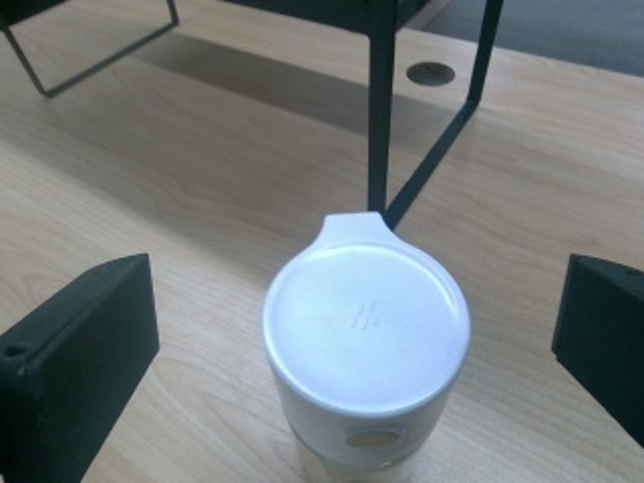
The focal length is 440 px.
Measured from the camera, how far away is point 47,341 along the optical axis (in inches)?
2.40

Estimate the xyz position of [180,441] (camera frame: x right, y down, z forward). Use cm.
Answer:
(-8.4, 11.9, 25.6)

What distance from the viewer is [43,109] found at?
47.6 centimetres

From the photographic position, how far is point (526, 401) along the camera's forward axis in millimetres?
265

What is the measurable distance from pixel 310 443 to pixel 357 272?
0.067m

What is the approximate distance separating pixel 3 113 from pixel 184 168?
0.791 feet

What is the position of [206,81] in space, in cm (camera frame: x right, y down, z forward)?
(-13.4, -18.5, 50.3)

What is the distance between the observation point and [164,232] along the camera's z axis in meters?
0.359

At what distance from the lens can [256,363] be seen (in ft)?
0.937

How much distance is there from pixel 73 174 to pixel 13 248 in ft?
0.297

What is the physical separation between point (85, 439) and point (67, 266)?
1.040 ft

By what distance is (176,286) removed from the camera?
325 millimetres

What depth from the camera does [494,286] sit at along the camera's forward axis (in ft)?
1.039

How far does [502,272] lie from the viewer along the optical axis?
32.4 centimetres

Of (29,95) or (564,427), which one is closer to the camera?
(564,427)

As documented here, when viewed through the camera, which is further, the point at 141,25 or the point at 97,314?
the point at 141,25

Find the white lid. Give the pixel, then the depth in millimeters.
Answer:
(367, 327), 142 millimeters
